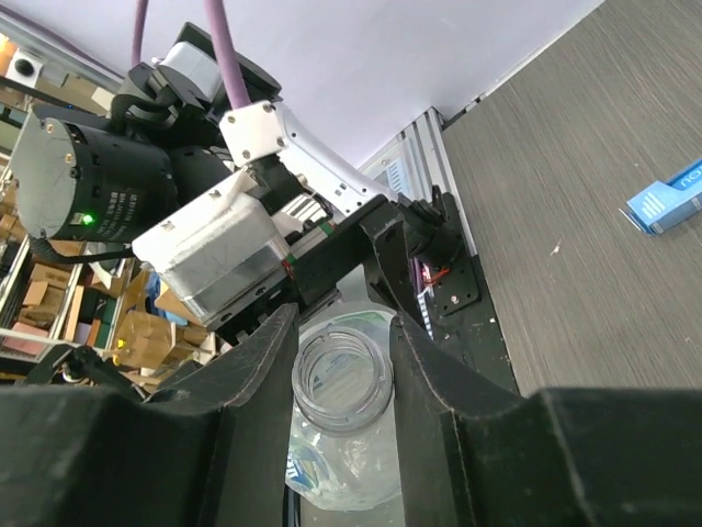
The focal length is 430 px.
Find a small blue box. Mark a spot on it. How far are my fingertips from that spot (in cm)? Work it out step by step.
Where the fingertips would meet: at (344, 315), depth ≈ 14.9 cm
Small blue box: at (661, 205), depth ≈ 42.3 cm
Ahead = object depth - fingertip depth = 42.3 - 14.9 = 27.4 cm
Right of the fingertips ≈ 31.1 cm
Down from the fingertips ≈ -7.5 cm
Distance = sqrt(ahead^2 + right^2 + down^2) = sqrt(27.4^2 + 31.1^2 + (-7.5)^2) = 42.1 cm
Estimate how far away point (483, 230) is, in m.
0.618
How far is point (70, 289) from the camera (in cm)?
320.6
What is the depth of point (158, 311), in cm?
290.0
